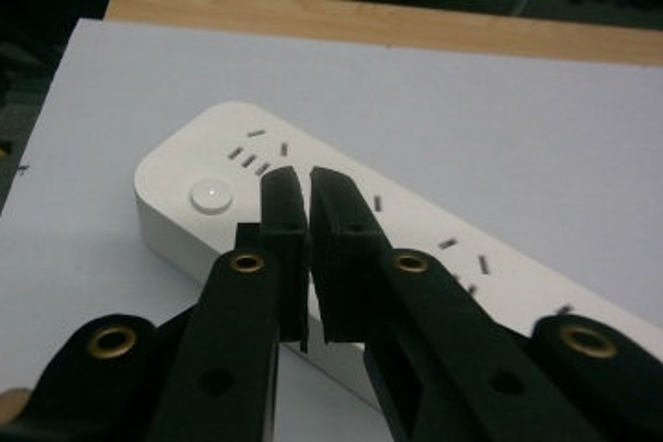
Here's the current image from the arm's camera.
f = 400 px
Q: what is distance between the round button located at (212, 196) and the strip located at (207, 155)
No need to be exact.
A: 2 centimeters
